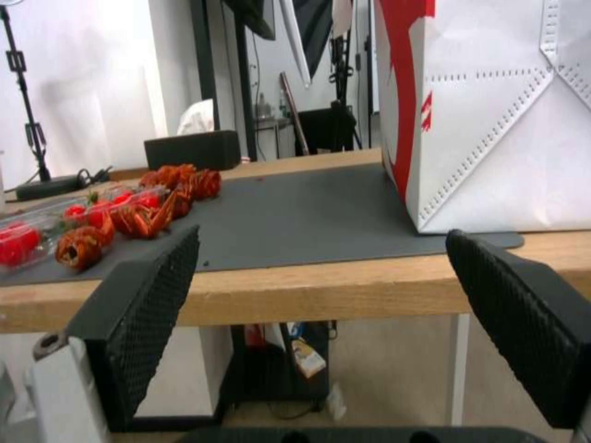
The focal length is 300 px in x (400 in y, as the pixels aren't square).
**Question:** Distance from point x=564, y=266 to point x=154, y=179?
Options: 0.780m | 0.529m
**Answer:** 0.529m

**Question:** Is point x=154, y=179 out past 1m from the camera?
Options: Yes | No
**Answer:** No

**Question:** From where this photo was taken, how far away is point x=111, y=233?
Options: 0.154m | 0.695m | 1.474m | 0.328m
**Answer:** 0.328m

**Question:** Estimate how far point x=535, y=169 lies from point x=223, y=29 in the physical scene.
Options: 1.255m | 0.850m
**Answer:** 1.255m

